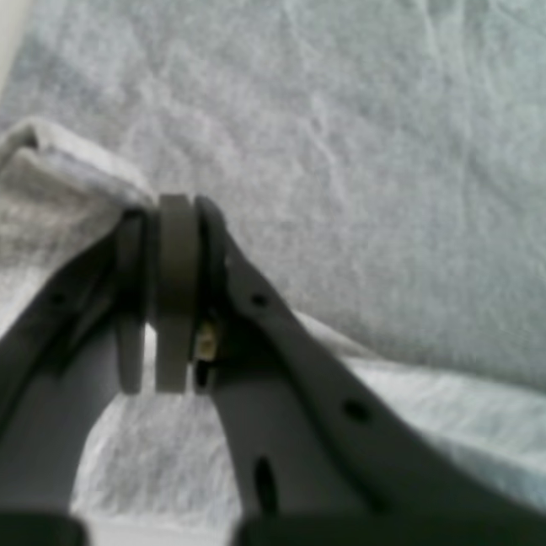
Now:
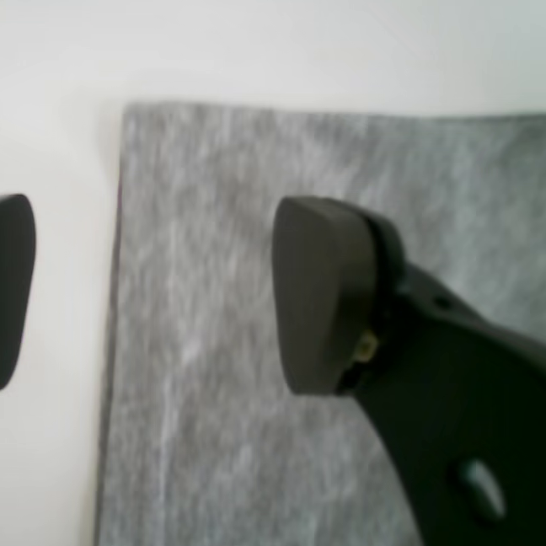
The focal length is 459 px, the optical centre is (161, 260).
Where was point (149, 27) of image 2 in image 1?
out of view
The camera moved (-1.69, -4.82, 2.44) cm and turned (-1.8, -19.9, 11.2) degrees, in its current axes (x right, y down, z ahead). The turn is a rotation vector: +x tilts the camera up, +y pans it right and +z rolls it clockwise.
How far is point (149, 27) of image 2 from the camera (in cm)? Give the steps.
In image 1: out of view, so can't triangulate
Depth by eye ≈ 18.7 cm
